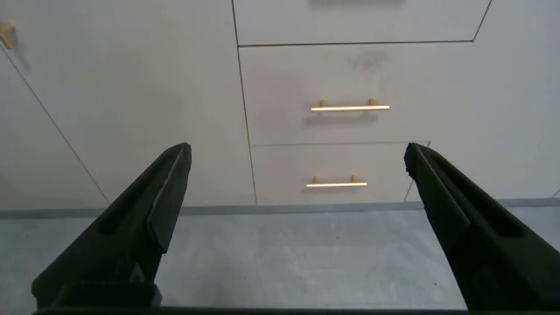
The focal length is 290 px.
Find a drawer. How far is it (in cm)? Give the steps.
Pixel: (273, 21)
Opposite edges: (236, 22), (480, 22)
Size in pixels = 480 - 236 = 244 px
Physical size: about 39.3 cm
Distance from the camera = focal length * physical size / size in pixels = 290 * 39.3 / 244 = 46.7 cm
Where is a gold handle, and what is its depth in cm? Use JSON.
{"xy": [372, 106], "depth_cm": 54.5}
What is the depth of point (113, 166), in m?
0.619
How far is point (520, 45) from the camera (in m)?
0.490
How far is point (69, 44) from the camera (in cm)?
43.8
